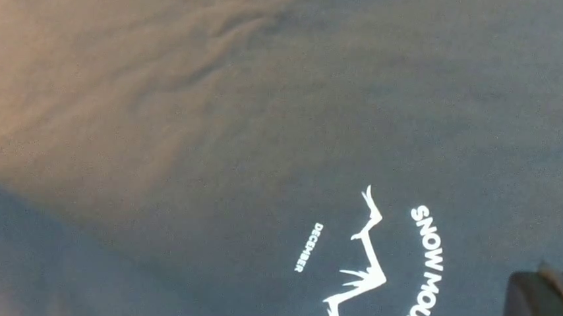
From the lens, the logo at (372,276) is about 32.2 cm away.
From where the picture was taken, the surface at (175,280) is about 34.2 cm away.
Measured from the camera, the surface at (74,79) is 39.8 cm away.
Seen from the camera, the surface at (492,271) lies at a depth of 31.1 cm.
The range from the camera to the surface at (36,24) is 41.7 cm.
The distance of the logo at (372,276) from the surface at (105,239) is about 15.7 cm.
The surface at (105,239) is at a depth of 35.8 cm.
